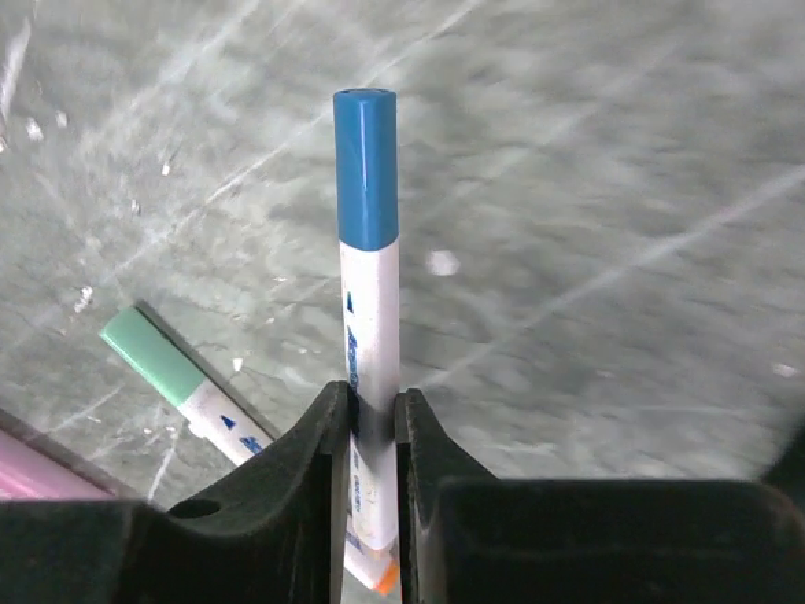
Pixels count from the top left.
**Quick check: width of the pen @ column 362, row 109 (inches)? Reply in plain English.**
The pen @ column 362, row 109: about 0.5 inches.

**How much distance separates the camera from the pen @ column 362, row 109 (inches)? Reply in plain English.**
I'd estimate 4.2 inches.

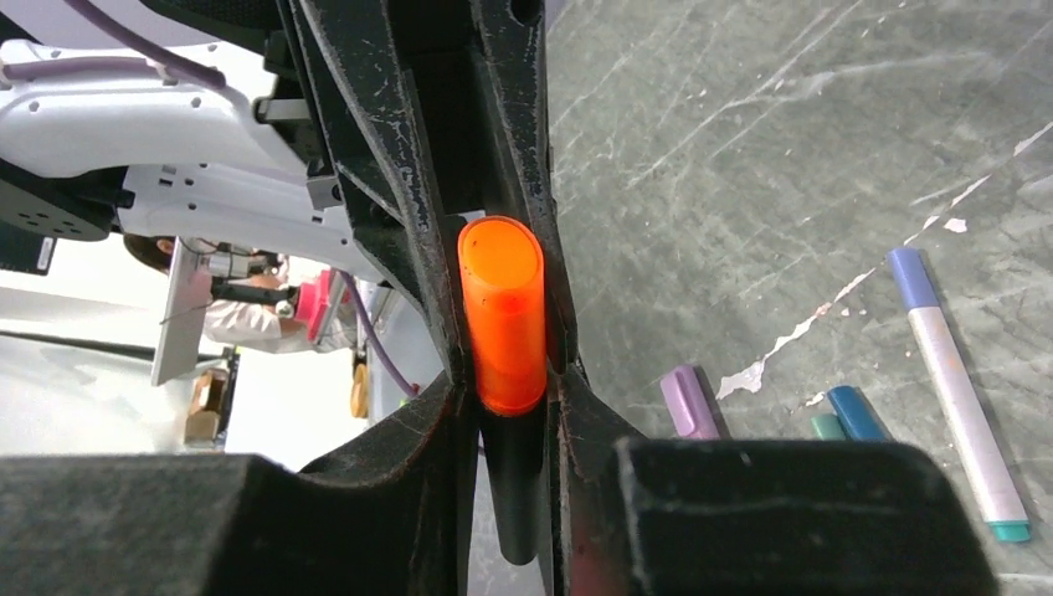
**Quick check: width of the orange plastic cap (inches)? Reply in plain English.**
The orange plastic cap: about 0.6 inches.

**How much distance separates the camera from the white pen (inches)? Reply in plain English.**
I'd estimate 7.8 inches.

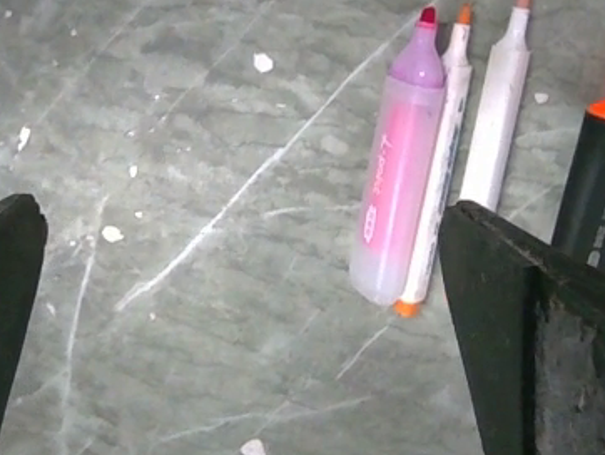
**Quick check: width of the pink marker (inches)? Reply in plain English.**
The pink marker: about 0.8 inches.

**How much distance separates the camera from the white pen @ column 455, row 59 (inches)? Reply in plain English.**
I'd estimate 9.6 inches.

